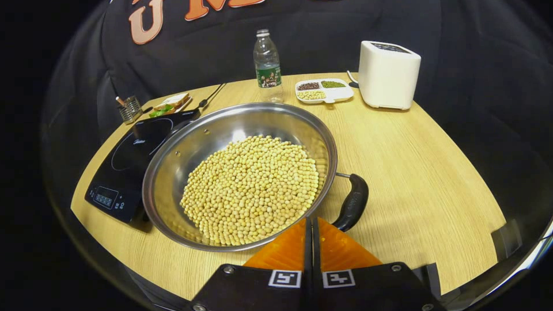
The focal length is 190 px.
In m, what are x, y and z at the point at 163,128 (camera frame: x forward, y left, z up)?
(0.383, 0.278, 0.066)

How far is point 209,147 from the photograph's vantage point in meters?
0.327

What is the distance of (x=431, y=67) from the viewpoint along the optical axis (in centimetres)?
48.3

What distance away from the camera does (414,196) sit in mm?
199

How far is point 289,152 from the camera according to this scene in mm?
287

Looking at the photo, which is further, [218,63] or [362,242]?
[218,63]

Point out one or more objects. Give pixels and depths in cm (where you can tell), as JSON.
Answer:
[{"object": "wooden table", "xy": [430, 177], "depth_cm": 21.3}, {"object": "steel pot", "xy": [171, 171], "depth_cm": 27.0}, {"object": "small holder", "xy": [129, 108]}, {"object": "black induction cooktop", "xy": [125, 160]}, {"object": "water bottle", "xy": [267, 65]}, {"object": "white appliance", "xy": [389, 73], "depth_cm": 30.1}]

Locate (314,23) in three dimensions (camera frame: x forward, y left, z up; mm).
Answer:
(526, -120, 576)

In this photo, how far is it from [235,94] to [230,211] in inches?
18.92

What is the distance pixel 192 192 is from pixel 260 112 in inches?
7.42

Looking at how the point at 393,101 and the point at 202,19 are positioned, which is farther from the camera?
the point at 202,19

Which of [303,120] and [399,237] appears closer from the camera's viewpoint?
[399,237]

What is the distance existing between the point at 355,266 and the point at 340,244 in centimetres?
2.5

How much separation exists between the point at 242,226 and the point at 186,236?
73 mm

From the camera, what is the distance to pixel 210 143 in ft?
1.073

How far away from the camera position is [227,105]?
52.7 centimetres

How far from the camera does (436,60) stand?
449mm

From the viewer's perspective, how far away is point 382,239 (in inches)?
6.68
